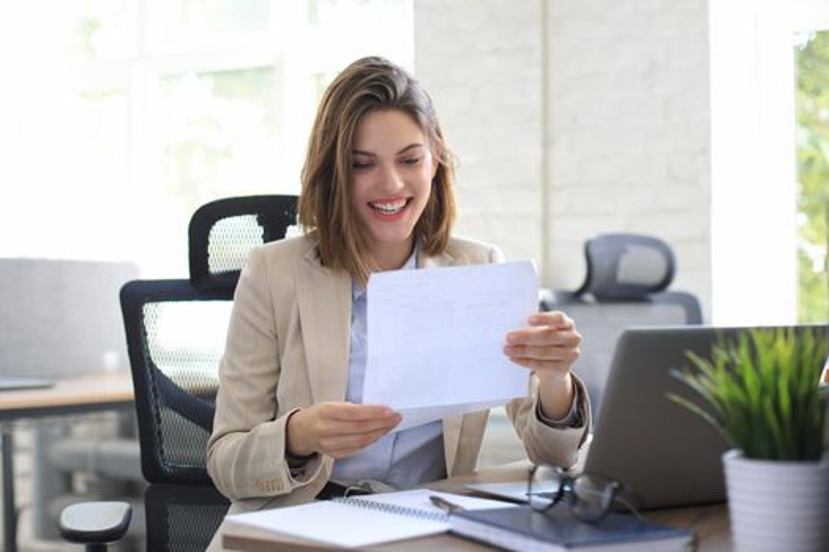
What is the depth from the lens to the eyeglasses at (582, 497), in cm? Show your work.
Edge pixels: (527, 484), (637, 510)
True size across the line of sight ~ 10.0 cm
Apparent size = sqrt((637 - 527)**2 + (510 - 484)**2) = 113 px
Focal length ~ 1140 px
Depth = focal length * true size / apparent size = 1140 * 10.0 / 113 = 100.9 cm
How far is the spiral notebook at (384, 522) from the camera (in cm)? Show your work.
Edge pixels: (228, 521), (505, 505)
True size across the line of sight ~ 27.5 cm
Apparent size = sqrt((505 - 228)**2 + (521 - 505)**2) = 277 px
Depth = focal length * true size / apparent size = 1140 * 27.5 / 277 = 113.2 cm
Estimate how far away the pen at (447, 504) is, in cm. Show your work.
Edge pixels: (429, 496), (462, 512)
True size across the line of sight ~ 3.8 cm
Apparent size = sqrt((462 - 429)**2 + (512 - 496)**2) = 37 px
Depth = focal length * true size / apparent size = 1140 * 3.8 / 37 = 117.1 cm
